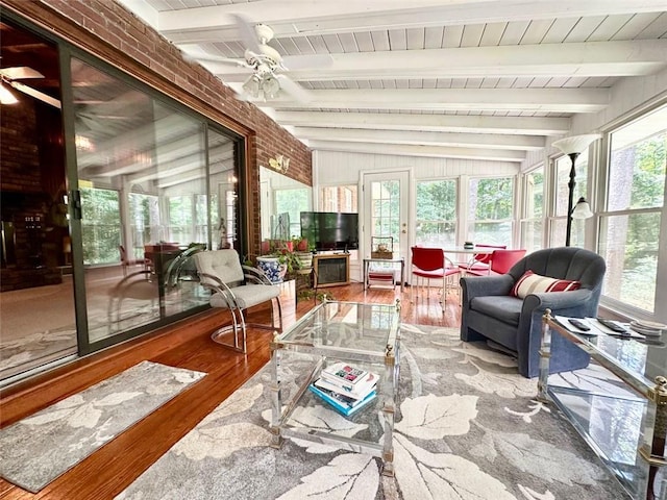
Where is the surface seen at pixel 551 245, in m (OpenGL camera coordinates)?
(2.75, 0.06, -3.61)

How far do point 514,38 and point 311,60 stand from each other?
1504mm

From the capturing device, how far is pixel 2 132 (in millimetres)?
3205

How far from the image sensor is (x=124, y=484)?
3.76 ft

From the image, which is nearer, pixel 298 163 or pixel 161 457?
pixel 161 457

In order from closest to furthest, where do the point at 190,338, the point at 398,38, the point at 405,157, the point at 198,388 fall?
1. the point at 198,388
2. the point at 398,38
3. the point at 190,338
4. the point at 405,157

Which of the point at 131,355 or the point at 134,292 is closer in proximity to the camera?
the point at 131,355

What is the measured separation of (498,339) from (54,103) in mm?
4268

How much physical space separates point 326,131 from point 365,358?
403cm

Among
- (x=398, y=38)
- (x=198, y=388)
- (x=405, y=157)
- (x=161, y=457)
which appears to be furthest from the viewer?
(x=405, y=157)

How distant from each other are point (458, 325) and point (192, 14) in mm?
3531

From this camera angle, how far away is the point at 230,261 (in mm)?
3055

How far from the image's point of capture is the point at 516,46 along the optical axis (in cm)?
217

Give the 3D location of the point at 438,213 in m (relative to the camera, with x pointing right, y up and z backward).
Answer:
(1.80, 0.64, -4.94)

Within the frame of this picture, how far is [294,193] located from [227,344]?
2908 millimetres

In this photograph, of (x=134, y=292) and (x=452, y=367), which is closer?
(x=452, y=367)

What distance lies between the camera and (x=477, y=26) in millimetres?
2016

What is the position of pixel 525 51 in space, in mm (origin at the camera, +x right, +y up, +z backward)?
(1445, 1492, -2156)

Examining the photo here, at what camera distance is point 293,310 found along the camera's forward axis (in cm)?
348

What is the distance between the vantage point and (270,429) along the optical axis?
1.42 metres

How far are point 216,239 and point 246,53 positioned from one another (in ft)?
6.53

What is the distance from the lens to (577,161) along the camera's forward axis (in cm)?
320

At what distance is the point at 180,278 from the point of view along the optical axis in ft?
9.55
